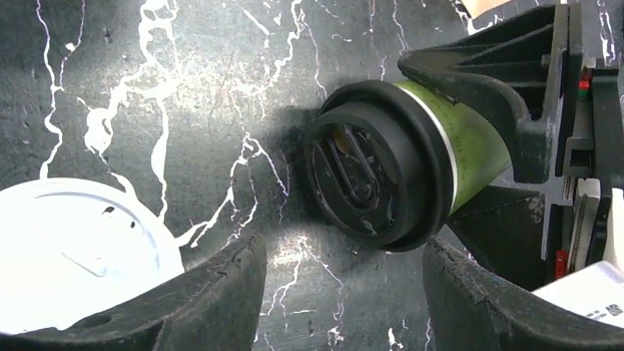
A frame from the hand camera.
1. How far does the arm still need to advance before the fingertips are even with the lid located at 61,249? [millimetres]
Around 19mm
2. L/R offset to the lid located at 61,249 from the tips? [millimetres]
Left: 124mm
